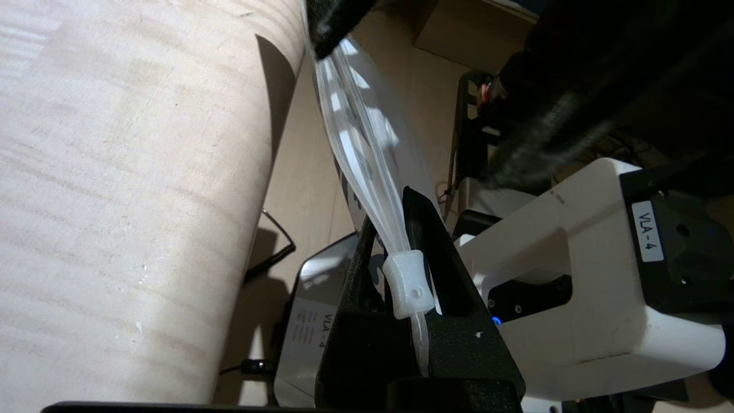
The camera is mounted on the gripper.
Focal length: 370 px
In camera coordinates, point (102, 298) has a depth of 17.6 cm.
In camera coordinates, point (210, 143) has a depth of 22.5 cm.
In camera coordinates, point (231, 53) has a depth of 25.0 cm.
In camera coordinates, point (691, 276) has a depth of 22.4 cm.
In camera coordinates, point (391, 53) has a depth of 141.2 cm.
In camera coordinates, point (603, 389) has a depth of 33.7 cm.
